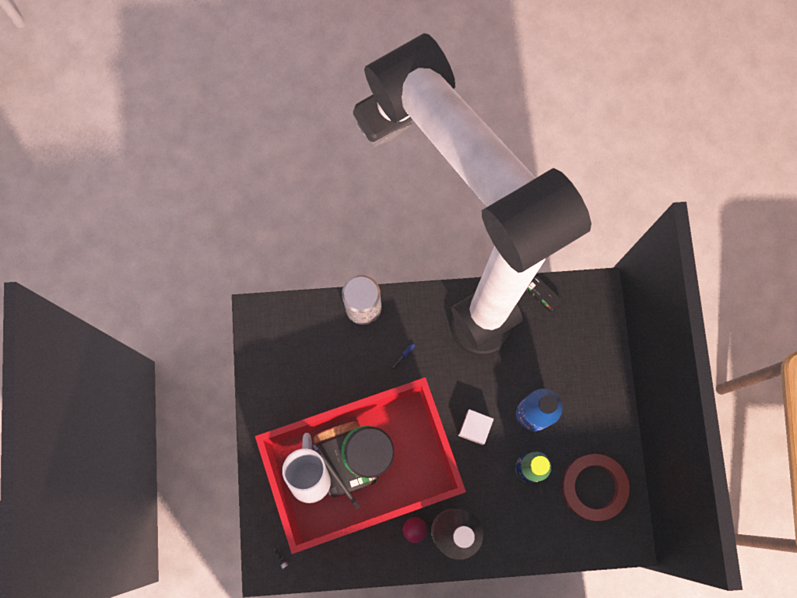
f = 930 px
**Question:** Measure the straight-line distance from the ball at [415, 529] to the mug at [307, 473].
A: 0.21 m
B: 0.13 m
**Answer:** A

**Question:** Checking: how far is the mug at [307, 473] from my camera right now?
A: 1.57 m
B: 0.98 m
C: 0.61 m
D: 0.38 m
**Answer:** A

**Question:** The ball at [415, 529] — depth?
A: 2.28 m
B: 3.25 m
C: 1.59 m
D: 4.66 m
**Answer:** C

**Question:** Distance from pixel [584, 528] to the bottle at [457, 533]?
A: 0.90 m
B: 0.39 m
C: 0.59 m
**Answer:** B

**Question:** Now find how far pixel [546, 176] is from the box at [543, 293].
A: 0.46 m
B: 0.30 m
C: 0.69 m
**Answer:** C

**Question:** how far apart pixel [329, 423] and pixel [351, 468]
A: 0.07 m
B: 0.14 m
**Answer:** B

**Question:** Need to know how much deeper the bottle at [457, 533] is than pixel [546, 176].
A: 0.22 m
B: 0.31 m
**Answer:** B

